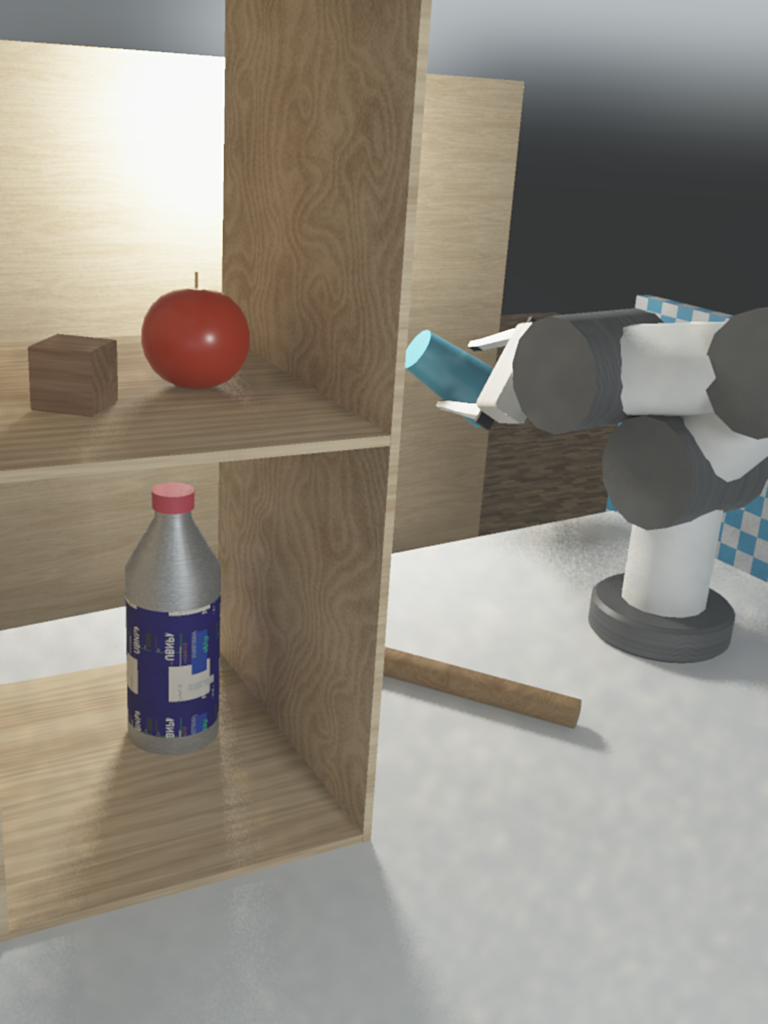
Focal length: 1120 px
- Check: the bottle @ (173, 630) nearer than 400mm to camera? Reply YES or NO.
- NO
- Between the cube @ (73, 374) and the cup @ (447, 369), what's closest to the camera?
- the cube
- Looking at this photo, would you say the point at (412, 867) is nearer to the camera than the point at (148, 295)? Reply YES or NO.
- YES
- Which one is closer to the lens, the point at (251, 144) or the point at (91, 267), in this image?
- the point at (251, 144)
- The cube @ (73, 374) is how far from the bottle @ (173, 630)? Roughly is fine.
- about 223mm
